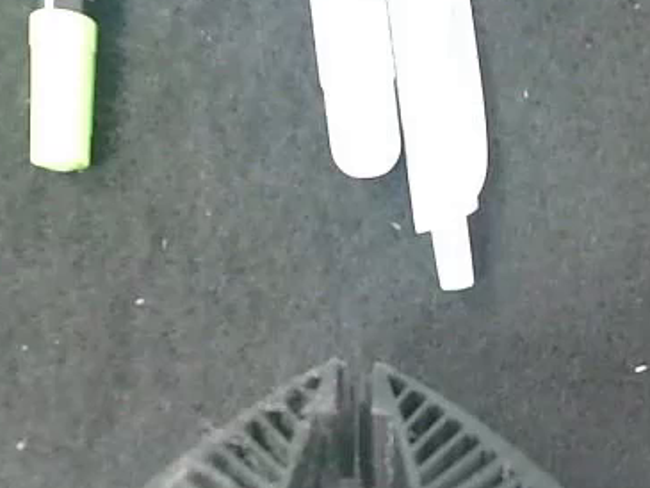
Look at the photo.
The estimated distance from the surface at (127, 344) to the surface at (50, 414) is 1.8cm.
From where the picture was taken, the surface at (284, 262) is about 14.1cm away.
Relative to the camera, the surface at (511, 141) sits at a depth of 14.0cm.
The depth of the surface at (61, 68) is 14.4cm.
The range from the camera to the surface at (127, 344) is 14.5cm.
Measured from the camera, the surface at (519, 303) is 13.7cm away.
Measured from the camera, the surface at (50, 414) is 14.6cm away.
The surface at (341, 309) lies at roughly 13.9cm from the camera.
